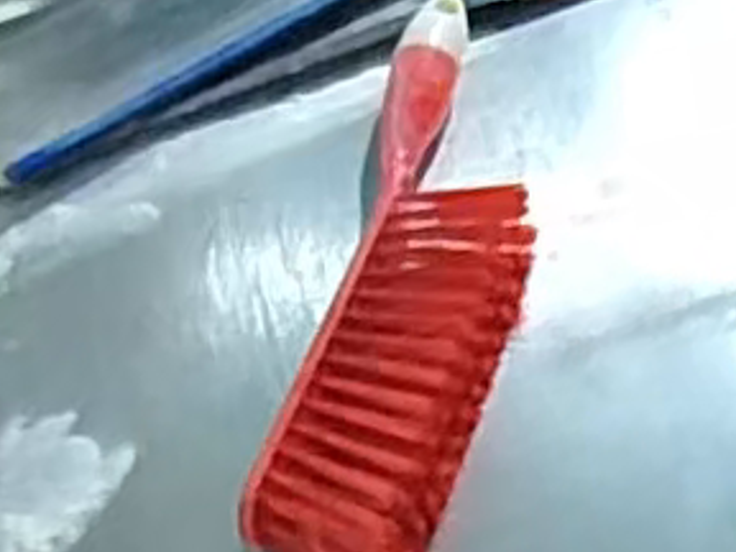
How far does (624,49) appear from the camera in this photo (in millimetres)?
734

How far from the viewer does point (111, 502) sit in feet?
2.030

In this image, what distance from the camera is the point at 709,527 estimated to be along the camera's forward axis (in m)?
0.579

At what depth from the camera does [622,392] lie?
61.7 cm

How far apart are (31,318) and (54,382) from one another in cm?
3.5

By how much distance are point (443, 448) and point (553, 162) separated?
0.168m

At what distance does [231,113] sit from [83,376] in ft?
0.468

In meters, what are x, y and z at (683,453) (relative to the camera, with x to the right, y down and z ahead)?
(0.123, 0.070, 0.599)

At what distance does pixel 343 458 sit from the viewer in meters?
0.559

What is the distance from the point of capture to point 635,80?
724 mm

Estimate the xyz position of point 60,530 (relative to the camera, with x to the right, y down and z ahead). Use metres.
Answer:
(-0.113, 0.095, 0.612)

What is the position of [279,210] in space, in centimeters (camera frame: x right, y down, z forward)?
(-3.8, -2.9, 71.6)

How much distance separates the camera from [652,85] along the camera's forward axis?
72.2 cm

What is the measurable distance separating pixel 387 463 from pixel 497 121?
21.5 centimetres

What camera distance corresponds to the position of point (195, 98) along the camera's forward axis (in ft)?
2.370

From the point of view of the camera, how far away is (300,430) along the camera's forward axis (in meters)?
0.578

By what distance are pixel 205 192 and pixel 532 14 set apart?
0.584 feet
